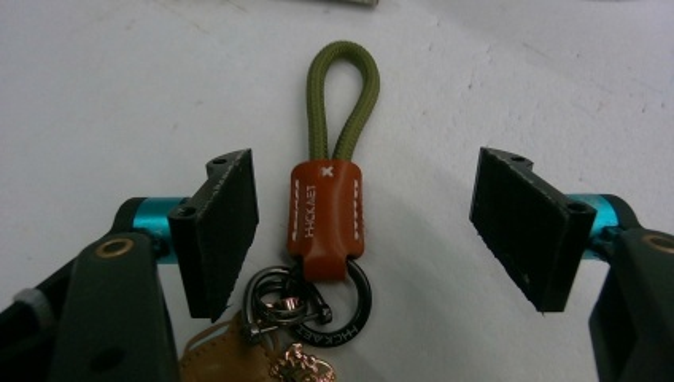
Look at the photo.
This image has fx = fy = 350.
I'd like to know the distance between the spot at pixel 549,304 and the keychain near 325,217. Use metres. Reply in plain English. Around 0.063 metres.
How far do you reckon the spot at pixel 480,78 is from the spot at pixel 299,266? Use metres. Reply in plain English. Around 0.117 metres, point to point.
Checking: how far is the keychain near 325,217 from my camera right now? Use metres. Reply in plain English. Depth: 0.109 metres.
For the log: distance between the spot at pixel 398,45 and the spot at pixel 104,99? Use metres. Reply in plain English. About 0.130 metres, straight-line.
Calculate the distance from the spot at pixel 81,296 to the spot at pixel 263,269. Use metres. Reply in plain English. Somewhere around 0.059 metres.
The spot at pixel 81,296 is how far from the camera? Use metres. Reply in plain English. About 0.053 metres.
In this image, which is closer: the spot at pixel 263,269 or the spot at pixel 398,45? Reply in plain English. The spot at pixel 263,269.
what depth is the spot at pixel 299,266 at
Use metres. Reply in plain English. Around 0.109 metres.
